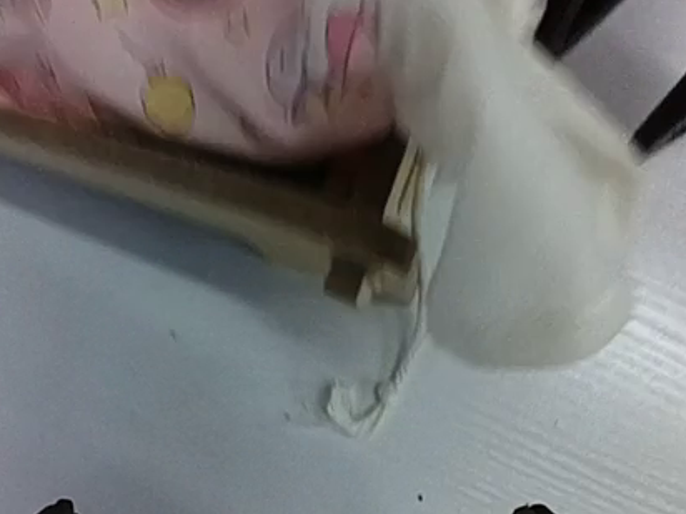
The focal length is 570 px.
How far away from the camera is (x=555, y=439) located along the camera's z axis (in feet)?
0.72

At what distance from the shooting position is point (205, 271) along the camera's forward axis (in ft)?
0.83

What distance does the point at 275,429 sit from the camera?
0.773ft

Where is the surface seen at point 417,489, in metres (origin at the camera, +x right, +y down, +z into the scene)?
(0.032, 0.097, 0.224)

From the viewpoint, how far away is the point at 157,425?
0.24 meters

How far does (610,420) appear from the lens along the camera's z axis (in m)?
0.22

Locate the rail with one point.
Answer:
(115,163)

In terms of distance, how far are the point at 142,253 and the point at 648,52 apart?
269 millimetres

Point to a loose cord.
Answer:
(373, 395)

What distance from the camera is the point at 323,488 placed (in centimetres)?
22.9

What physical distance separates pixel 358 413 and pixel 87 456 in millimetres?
134

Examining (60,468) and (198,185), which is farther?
(60,468)

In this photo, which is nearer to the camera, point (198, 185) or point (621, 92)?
point (198, 185)

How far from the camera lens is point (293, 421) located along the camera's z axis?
23.6 centimetres

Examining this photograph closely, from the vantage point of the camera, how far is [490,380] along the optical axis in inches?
8.99

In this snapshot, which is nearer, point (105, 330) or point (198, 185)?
point (198, 185)

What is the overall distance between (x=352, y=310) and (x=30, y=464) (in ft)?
0.60

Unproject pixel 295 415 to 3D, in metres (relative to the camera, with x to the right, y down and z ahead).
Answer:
(-0.020, 0.068, 0.236)

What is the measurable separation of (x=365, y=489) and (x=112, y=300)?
14.7cm
